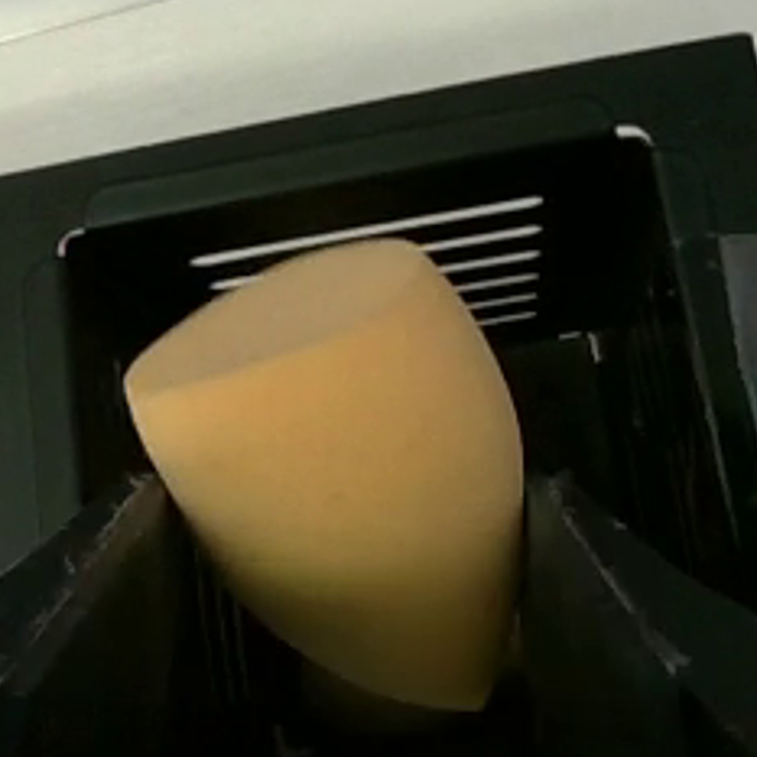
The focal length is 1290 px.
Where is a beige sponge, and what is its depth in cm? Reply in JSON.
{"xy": [329, 430], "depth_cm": 12.7}
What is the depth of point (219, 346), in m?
0.134
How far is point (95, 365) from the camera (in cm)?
16.7
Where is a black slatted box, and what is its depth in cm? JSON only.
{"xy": [696, 313], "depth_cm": 15.3}
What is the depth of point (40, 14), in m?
0.331
